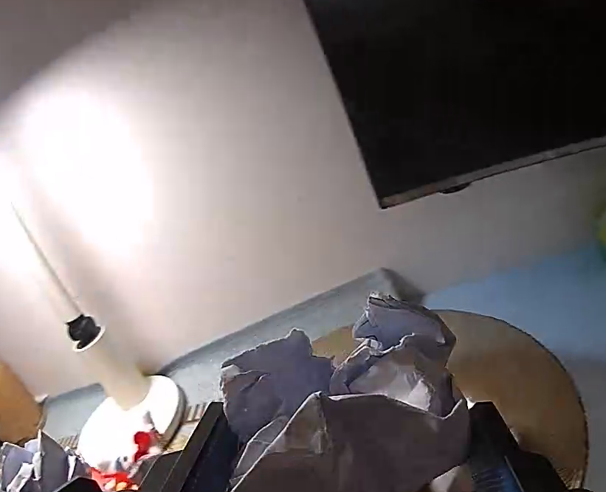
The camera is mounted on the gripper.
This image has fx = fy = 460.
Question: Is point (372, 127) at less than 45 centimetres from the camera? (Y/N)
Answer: Y

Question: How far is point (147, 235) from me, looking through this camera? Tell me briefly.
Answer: Estimated at 50 centimetres.

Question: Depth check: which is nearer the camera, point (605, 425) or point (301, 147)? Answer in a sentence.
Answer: Point (605, 425) is closer to the camera.

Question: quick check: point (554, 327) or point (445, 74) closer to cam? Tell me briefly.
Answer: Point (445, 74), it seems.

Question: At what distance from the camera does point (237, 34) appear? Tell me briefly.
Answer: Depth: 40 centimetres.

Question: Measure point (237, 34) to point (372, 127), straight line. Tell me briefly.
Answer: Approximately 18 centimetres.

